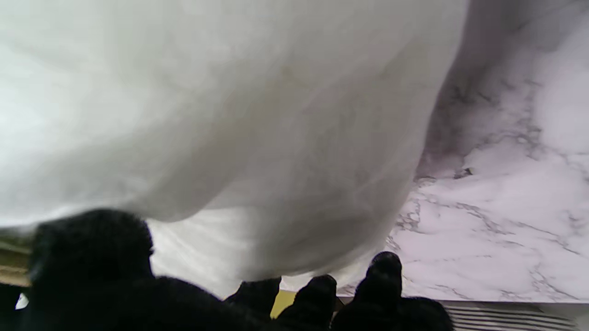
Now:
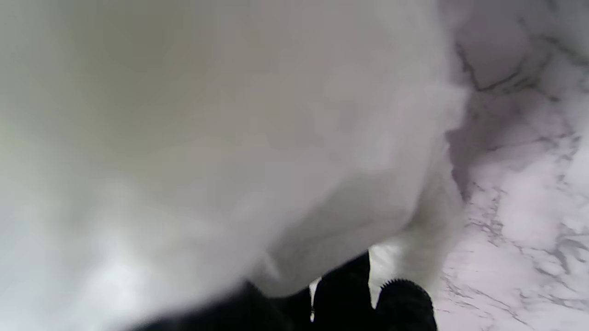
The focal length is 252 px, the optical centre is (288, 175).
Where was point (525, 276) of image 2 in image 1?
[574, 192]
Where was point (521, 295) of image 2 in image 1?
[570, 218]
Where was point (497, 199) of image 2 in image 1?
[531, 97]
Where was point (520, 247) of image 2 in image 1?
[564, 155]
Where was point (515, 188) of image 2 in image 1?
[551, 76]
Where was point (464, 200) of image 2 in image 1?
[493, 107]
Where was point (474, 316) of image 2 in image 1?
[518, 256]
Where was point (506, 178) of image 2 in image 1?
[540, 65]
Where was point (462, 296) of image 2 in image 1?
[502, 233]
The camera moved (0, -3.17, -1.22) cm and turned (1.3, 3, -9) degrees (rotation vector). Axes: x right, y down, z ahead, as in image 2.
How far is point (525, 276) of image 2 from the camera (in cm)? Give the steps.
Same point in image 1: (574, 192)
Lens distortion: too large to triangulate
Depth by eye ~ 18.6 cm
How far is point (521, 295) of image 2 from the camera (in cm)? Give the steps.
Same point in image 1: (570, 218)
Lens distortion: too large to triangulate
Depth by eye ~ 20.5 cm
